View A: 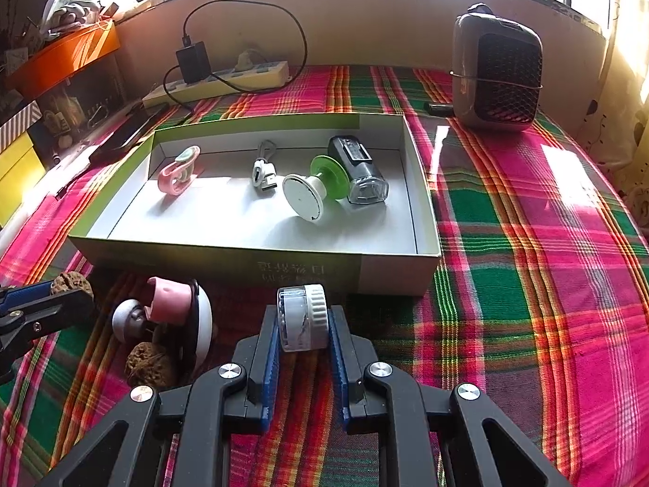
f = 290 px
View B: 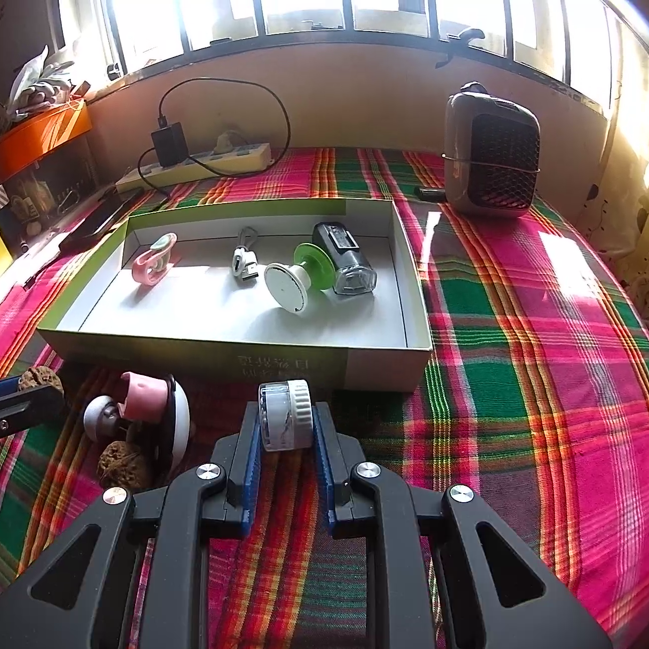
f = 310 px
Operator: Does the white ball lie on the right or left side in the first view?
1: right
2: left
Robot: 2
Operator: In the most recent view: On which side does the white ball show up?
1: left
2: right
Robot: 1
